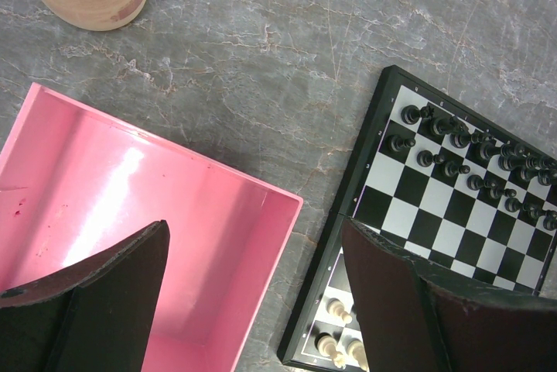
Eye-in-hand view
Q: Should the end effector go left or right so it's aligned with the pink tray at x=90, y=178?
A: Going by the photo, left.
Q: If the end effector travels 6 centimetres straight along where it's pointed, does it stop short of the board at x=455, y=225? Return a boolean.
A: true
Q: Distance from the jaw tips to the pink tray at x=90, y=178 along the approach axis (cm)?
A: 8.2 centimetres or so.
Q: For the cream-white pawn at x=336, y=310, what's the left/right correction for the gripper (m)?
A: I'd say 0.071 metres to the right.
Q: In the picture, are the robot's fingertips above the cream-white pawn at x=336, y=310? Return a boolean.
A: True.
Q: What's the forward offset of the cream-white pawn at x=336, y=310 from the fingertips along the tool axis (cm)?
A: Approximately 2.3 centimetres.
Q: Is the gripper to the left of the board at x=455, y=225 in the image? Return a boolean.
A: true
